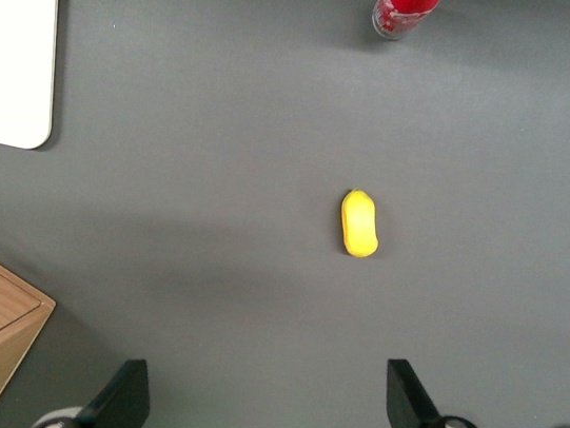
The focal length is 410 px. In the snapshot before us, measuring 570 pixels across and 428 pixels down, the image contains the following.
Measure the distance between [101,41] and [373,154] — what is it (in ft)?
1.209

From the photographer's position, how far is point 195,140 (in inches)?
20.86

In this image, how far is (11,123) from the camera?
0.533 meters

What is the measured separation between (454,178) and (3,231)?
2.037 ft

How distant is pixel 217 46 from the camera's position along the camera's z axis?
50.5 cm

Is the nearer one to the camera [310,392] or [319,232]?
[319,232]

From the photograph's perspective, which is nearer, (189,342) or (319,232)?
(319,232)

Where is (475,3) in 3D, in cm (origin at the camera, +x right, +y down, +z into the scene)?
(22.4, -24.7, 48.0)

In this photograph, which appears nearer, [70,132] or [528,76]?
[528,76]

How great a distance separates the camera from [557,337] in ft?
1.841

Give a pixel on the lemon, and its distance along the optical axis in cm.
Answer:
(359, 224), 49.4 cm

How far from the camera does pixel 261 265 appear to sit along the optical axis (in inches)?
22.07

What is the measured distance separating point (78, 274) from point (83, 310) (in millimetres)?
56

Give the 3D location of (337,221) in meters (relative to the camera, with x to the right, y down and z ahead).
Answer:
(0.070, 0.011, 0.543)

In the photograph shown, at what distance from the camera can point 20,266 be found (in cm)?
57.9

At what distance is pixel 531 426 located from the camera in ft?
1.944

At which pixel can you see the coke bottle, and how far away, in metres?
[408,2], 0.371 metres

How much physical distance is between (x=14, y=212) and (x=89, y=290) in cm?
14.7

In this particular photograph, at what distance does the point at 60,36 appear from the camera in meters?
0.512
